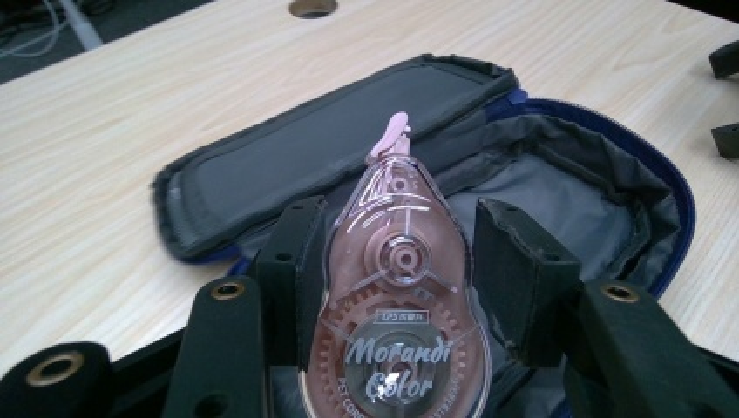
distance camera the spot at [138, 20]
[a] 256.6 cm [b] 158.6 cm

b

Please tell me the depth of the spot at [551, 281] as seen from the camera.
[a] 10.4 cm [b] 7.0 cm [c] 4.7 cm

b

Tell me how far into the scene the spot at [77, 253] sits, measured from the camera.
[a] 21.6 cm [b] 11.9 cm

a

Please report the distance between the lens and the spot at [260, 28].
[a] 36.5 cm [b] 17.9 cm [c] 25.6 cm

a

Work out how far the spot at [623, 321] is from the camera's viewpoint.
[a] 27.2 cm [b] 12.7 cm [c] 5.9 cm [d] 58.4 cm

c

Determine the distance from the spot at [619, 206] to the spot at [77, 253].
[a] 30.8 cm [b] 63.1 cm

a

What's the depth to the spot at [619, 206]?
[a] 20.7 cm [b] 12.3 cm [c] 7.4 cm [d] 4.4 cm

a

What distance separates the spot at [713, 213] from the camera?
[a] 47.3 cm [b] 22.1 cm [c] 101.2 cm

b

